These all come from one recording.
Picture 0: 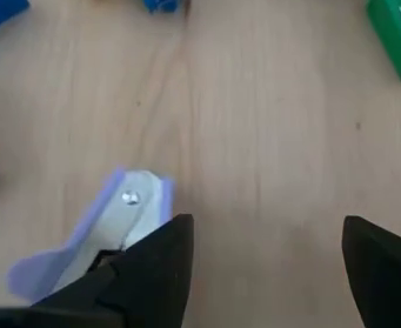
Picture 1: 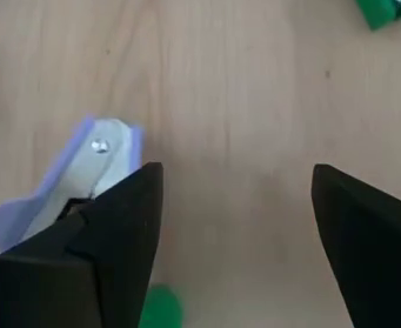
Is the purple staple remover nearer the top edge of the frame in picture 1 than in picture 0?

yes

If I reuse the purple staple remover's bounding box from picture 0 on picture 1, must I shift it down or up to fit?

up

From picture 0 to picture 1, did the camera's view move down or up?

down

